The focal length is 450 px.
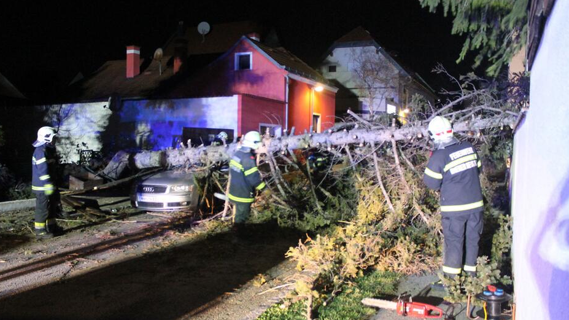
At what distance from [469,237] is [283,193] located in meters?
3.82

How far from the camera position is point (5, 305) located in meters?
4.36

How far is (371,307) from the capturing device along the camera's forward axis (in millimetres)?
4302

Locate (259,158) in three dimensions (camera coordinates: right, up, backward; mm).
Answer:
(-434, 22, -7925)

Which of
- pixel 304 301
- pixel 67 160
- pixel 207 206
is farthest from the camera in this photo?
pixel 67 160

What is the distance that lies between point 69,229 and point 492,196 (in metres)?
7.06

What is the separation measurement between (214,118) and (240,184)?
10.8m

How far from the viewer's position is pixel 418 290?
4.92 meters

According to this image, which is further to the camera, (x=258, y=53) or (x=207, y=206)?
(x=258, y=53)

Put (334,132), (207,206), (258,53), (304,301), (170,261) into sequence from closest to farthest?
(304,301)
(170,261)
(334,132)
(207,206)
(258,53)

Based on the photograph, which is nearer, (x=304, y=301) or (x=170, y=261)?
(x=304, y=301)

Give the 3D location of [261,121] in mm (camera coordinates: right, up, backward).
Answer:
(-898, 1504, -17722)

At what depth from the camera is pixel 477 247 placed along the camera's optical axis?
4525 mm

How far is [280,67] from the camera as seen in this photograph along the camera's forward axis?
2061 cm

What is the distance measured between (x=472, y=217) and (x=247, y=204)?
3004 mm

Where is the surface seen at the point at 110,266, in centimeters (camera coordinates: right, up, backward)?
(-224, -137, -576)

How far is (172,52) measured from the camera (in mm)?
34854

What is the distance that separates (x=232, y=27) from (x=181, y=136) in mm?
25505

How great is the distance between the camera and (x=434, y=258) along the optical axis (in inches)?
227

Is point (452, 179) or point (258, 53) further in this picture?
point (258, 53)

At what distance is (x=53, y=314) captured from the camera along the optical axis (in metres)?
4.19

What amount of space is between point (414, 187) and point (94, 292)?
4300 millimetres

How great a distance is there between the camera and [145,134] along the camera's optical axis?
58.7 ft
